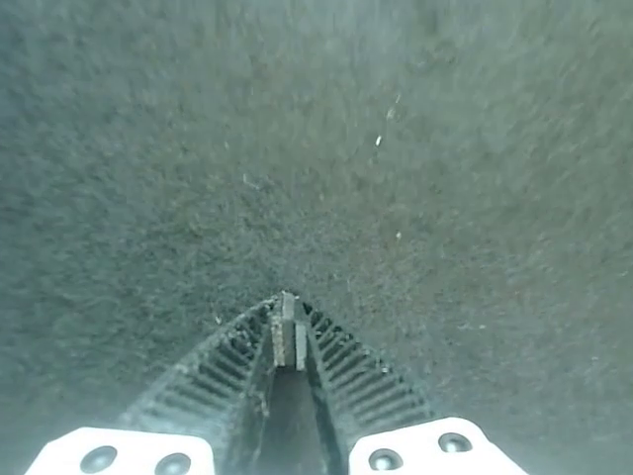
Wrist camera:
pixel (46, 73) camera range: 12 cm
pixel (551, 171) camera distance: 13 cm
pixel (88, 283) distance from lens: 12 cm
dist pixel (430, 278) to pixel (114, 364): 9 cm
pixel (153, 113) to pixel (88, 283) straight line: 5 cm
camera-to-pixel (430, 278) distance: 13 cm
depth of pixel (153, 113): 12 cm
